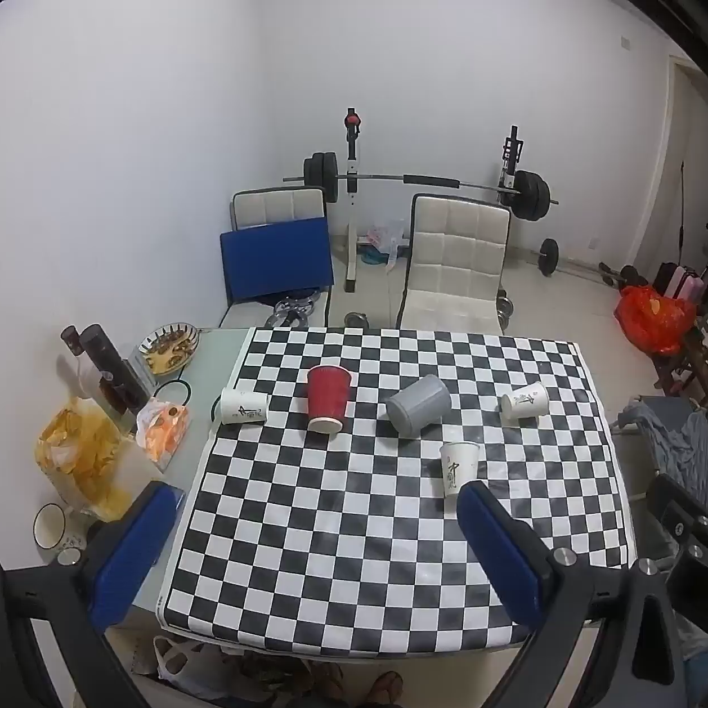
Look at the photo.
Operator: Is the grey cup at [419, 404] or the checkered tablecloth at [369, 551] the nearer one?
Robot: the checkered tablecloth
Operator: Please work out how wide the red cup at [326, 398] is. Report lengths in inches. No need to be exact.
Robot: around 3 in
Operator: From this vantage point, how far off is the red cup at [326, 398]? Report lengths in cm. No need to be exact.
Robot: around 64 cm
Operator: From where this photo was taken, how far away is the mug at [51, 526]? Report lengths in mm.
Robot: around 476 mm
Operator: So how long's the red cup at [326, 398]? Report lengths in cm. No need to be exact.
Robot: around 13 cm
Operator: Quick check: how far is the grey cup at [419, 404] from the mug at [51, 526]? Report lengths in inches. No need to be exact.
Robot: around 29 in
